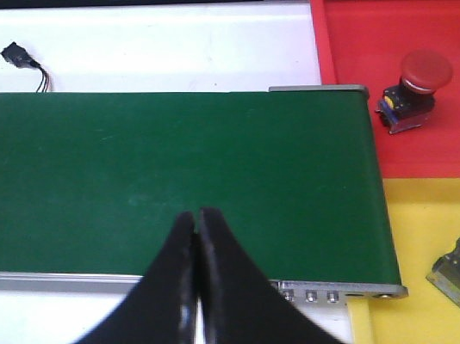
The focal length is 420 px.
Seen from the camera, would moving rightward make the gripper's sideways miss of the red button at column 426, row 70 worse?

no

To push the red button at column 426, row 70 toward the gripper, which side of it should your hand go on, right or left, as seen from the camera?

right

